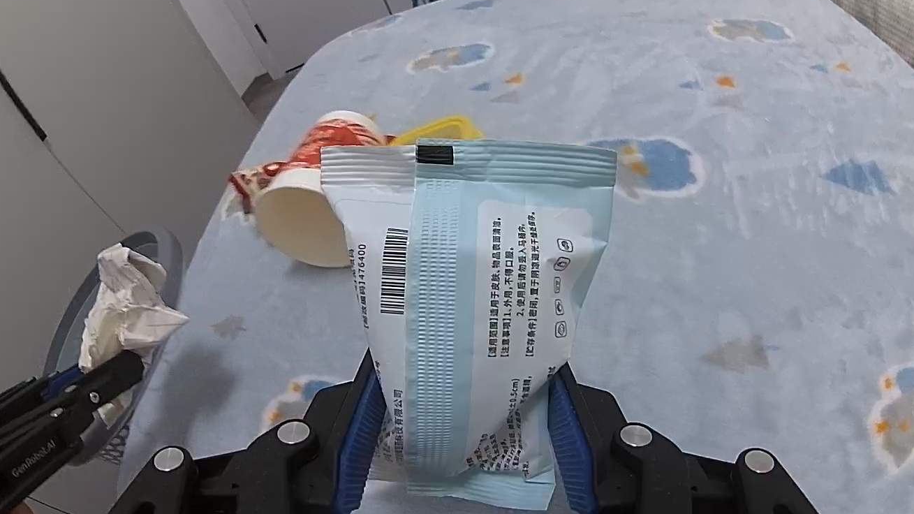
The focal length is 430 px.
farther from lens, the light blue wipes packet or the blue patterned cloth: the blue patterned cloth
